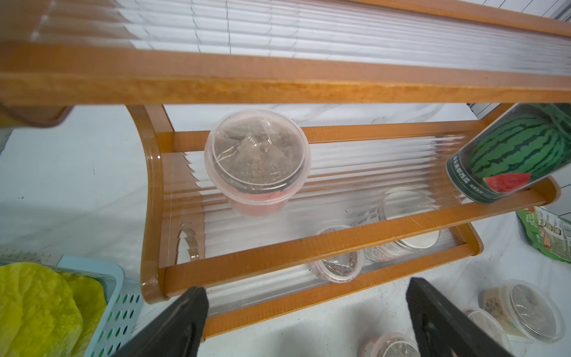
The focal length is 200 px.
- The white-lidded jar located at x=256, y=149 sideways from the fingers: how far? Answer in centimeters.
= left 2.7
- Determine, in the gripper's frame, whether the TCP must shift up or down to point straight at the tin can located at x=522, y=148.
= up
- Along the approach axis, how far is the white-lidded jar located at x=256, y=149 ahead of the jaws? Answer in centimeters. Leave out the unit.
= 8.0
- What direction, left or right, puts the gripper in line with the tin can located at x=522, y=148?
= right
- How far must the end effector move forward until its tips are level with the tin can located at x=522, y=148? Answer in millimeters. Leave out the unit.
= 124
